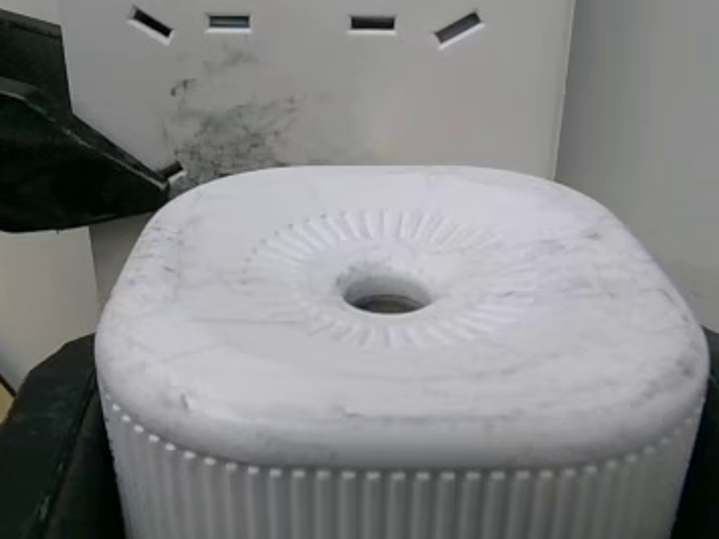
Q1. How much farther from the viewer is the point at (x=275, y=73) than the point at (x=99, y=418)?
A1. 5.3 cm.

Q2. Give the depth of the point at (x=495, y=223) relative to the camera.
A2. 9.3 cm.

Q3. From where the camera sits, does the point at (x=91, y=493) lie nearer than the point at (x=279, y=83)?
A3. Yes.

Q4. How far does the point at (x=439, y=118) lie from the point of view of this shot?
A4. 12.8 cm.

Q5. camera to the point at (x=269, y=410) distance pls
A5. 6.1 cm.

